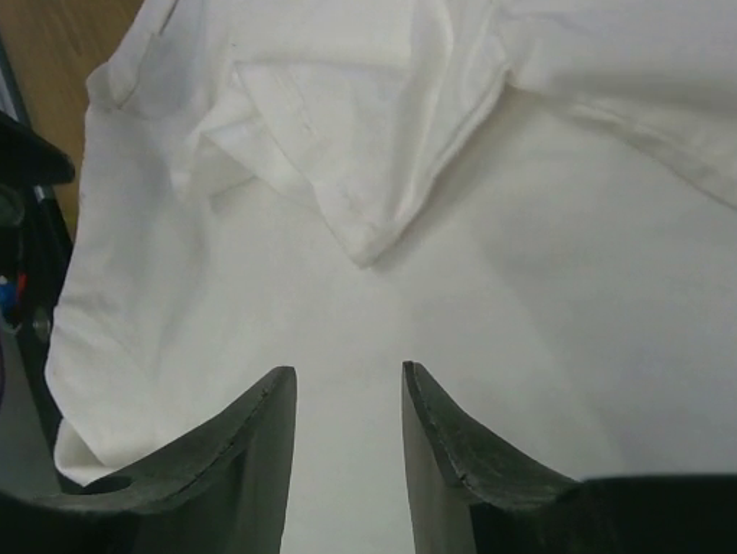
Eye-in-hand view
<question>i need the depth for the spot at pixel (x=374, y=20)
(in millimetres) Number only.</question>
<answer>233</answer>
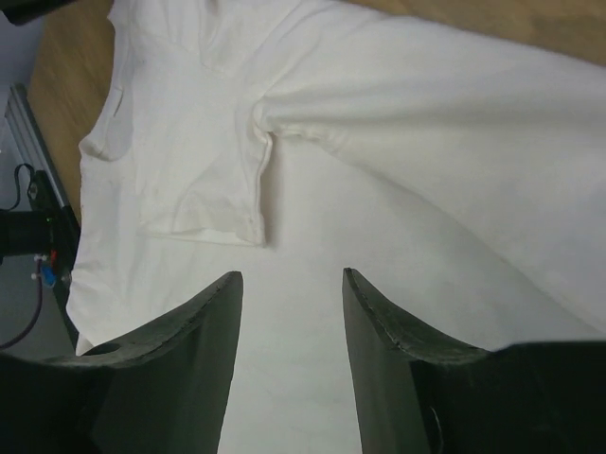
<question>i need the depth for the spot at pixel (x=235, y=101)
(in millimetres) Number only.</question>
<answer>286</answer>
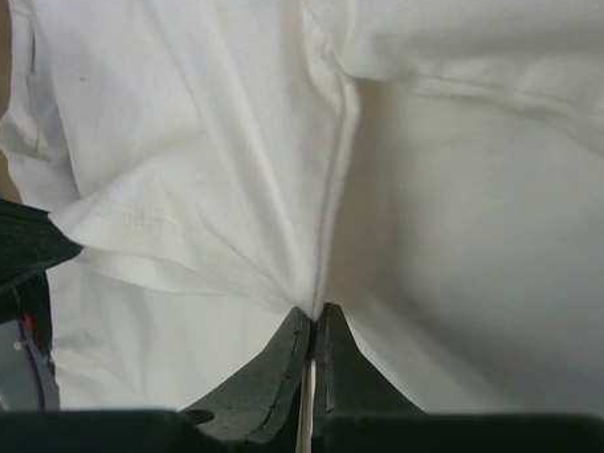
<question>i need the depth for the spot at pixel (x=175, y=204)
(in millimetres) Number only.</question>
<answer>193</answer>
